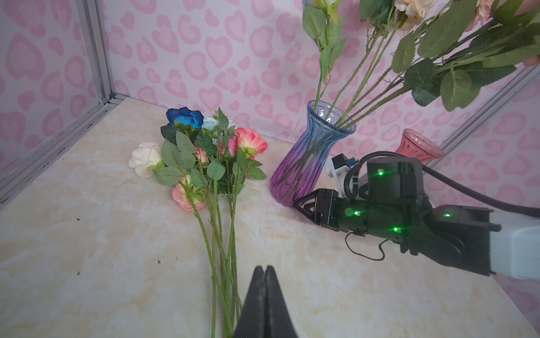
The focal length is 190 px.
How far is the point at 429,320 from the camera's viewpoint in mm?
381

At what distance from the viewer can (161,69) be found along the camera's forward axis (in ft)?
1.789

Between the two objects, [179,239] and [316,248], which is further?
[316,248]

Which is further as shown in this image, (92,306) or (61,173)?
(61,173)

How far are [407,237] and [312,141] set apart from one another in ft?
0.675

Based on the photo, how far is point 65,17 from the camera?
15.97 inches

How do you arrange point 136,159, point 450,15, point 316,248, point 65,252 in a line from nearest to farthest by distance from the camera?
point 450,15
point 65,252
point 136,159
point 316,248

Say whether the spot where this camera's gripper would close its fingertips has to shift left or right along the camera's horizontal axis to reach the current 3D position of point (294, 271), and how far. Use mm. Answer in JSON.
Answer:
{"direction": "right", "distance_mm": 61}

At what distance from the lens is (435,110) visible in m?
0.665

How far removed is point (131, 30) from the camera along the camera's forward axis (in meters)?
0.485

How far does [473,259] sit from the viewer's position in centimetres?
22.3

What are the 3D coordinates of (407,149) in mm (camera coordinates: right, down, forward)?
(349, -43, 452)

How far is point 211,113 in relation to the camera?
0.635 metres

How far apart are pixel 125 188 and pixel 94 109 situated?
31.2cm

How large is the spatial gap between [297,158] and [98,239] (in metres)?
0.368

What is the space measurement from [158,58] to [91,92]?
0.672 feet

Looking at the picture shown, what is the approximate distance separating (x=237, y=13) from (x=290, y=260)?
558 millimetres

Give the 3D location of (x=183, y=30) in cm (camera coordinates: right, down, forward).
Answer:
(-20.6, -33.7, 49.1)

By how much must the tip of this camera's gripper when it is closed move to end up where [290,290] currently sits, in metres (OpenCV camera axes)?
(0.051, 0.150, 0.239)

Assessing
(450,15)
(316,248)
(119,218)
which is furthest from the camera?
(316,248)

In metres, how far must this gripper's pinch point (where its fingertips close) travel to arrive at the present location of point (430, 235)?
0.264

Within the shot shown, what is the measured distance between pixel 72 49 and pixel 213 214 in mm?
498

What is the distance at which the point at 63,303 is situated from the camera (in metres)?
0.233

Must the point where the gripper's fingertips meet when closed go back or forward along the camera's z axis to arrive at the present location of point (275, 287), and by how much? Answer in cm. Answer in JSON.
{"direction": "back", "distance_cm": 1.7}

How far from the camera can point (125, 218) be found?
324 mm

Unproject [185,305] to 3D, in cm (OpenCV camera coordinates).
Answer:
(-11.1, 18.4, 27.1)
